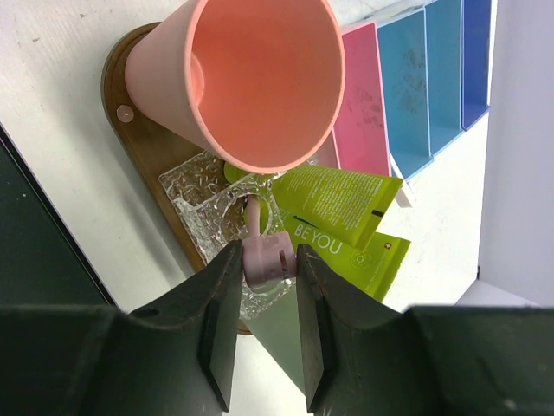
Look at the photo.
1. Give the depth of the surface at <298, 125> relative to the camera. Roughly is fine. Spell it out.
nineteen centimetres
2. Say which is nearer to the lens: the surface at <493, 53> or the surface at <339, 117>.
the surface at <339, 117>
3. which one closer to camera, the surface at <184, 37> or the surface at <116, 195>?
the surface at <184, 37>
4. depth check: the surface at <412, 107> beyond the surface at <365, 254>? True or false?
true
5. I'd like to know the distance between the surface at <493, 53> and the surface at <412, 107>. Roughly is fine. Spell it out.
thirty-nine centimetres
